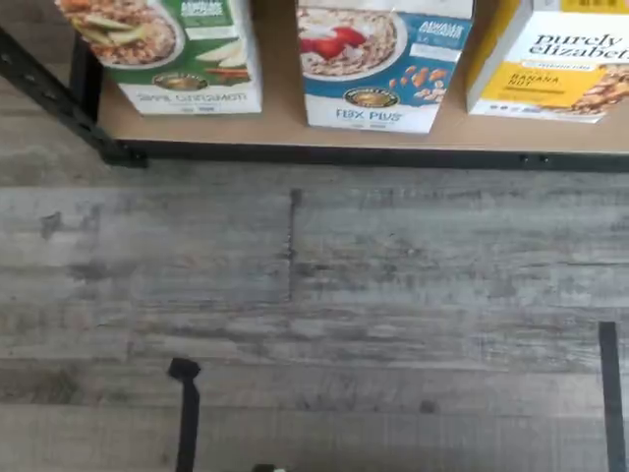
Q1. Depth reading at pixel (404,191)?
A: 68.0 cm B: 133.0 cm
A1. A

Q2. Which is nearest the camera out of pixel (216,306) and pixel (196,36)?
A: pixel (216,306) B: pixel (196,36)
A2. B

Q3. For the log: distance between pixel (23,305) and pixel (404,191)?
A: 29.8 cm B: 45.3 cm C: 19.6 cm
A3. B

Q4. how far away is pixel (23,305) from the camera in this shot
A: 67.7 cm B: 21.0 cm C: 11.7 cm D: 37.7 cm
A4. A

Q5. Could you estimate how far pixel (168,309) is from the camera?
A: 39.6 cm B: 23.4 cm C: 67.0 cm
A5. C

Q6. If I'm looking through this camera, how far away is pixel (58,22)?
A: 283.4 cm B: 72.5 cm C: 179.9 cm D: 114.2 cm
A6. B

Q7. Camera-to-pixel (30,321) range?
A: 137.0 cm B: 67.4 cm
A7. B

